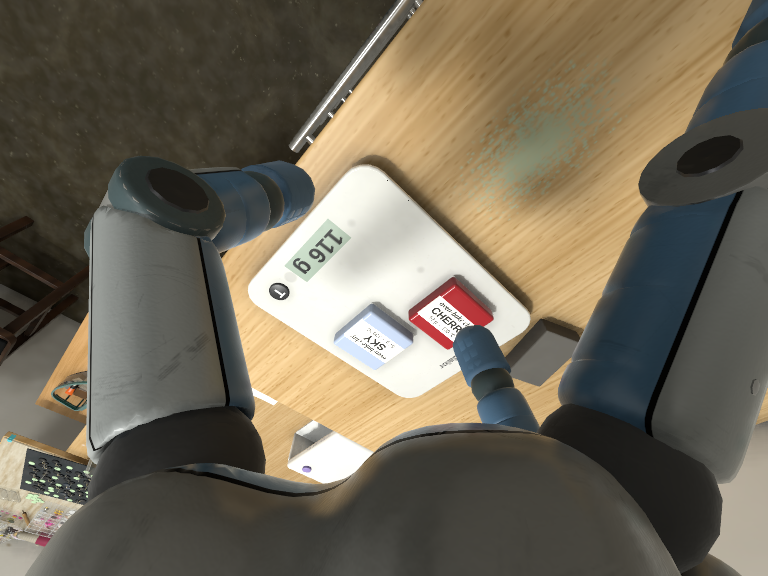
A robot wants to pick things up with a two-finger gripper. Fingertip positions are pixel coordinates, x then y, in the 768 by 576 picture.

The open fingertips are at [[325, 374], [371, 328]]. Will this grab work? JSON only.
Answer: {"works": false, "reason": "finger_hits_object"}

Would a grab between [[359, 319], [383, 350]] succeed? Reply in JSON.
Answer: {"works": false, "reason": "too_narrow"}

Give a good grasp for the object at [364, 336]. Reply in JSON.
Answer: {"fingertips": [[342, 312], [402, 354]]}

